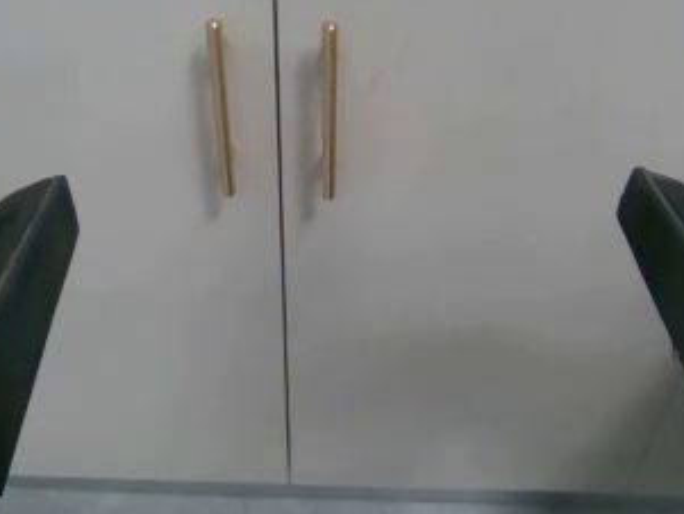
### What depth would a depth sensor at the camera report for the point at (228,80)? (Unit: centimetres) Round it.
54 cm.

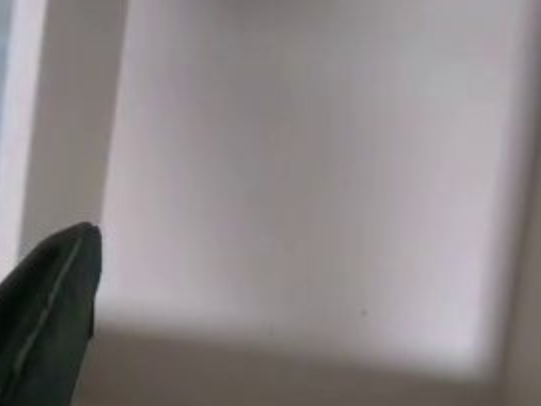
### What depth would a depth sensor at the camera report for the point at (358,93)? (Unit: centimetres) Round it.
50 cm.

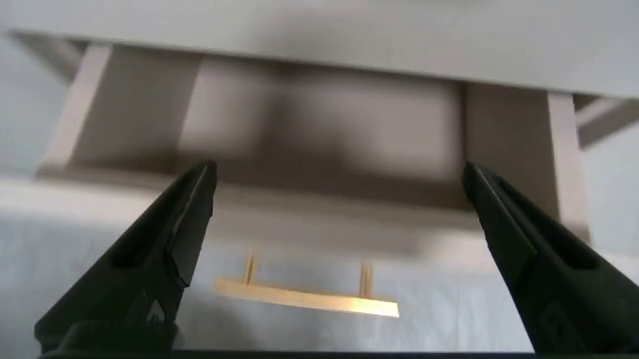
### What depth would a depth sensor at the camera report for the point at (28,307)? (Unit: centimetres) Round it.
65 cm.

